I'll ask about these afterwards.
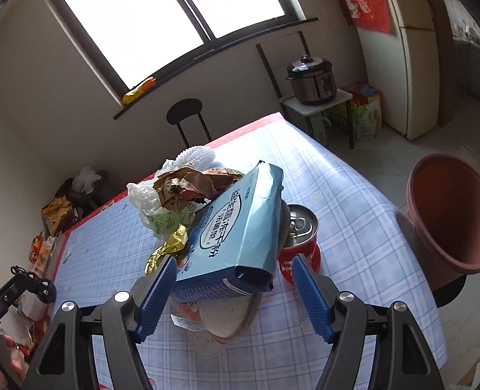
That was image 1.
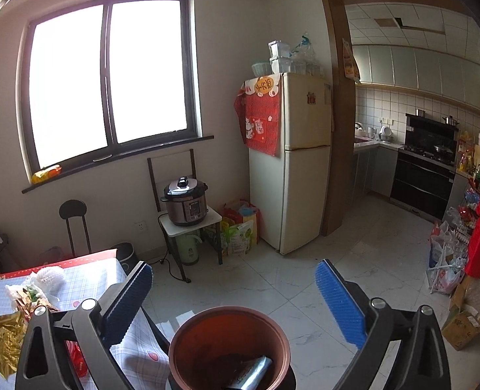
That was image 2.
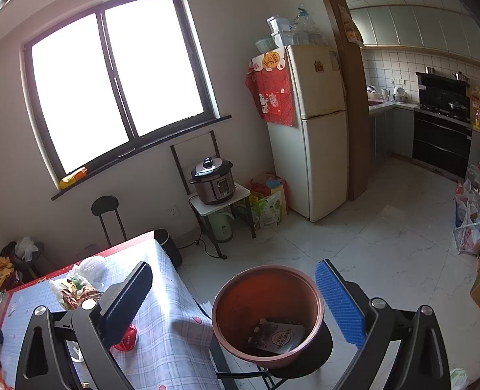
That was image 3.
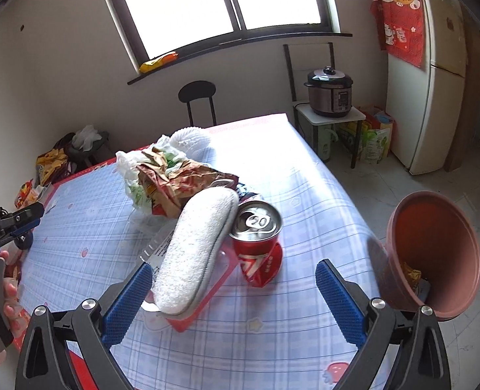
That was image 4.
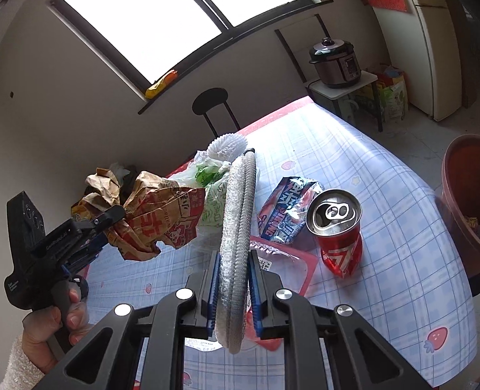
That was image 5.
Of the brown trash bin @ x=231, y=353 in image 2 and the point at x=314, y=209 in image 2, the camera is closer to the brown trash bin @ x=231, y=353 in image 2.
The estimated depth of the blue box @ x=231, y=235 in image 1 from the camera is 6 in.
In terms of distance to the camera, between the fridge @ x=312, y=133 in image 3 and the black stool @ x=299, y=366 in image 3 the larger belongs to the fridge.
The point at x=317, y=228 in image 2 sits 68 in from the camera.
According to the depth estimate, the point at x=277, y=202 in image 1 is 6 in from the camera.
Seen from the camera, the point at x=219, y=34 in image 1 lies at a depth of 42 in.
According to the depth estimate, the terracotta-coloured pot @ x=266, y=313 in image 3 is 22 in from the camera.
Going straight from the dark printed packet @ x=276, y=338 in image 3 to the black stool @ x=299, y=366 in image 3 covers 5 in.
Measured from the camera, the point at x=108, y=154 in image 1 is 49 in away.
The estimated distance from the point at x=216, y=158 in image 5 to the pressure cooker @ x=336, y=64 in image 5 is 37 in.
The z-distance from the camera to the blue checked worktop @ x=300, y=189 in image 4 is 13 in.
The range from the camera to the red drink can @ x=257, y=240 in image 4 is 7 in.
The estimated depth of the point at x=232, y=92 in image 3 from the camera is 60 in.
